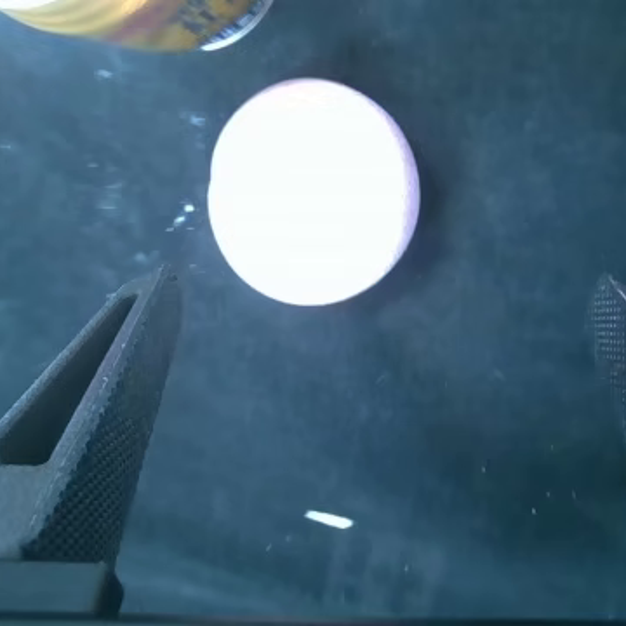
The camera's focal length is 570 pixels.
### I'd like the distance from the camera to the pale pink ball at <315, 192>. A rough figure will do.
approx. 16cm

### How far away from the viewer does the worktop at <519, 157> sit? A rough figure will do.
approx. 19cm

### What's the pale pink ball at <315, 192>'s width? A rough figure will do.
approx. 6cm

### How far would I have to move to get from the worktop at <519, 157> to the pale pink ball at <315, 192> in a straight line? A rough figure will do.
approx. 7cm

